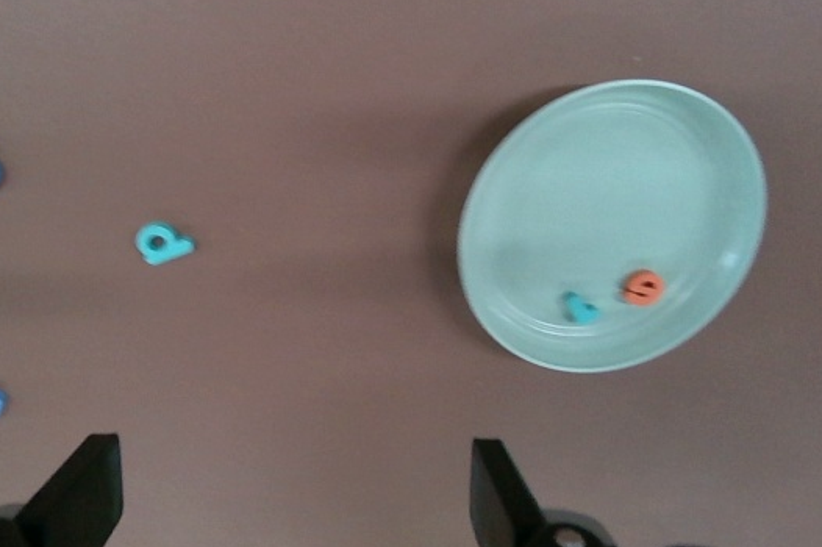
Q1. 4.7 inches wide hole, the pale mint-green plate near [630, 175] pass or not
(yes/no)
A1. No.

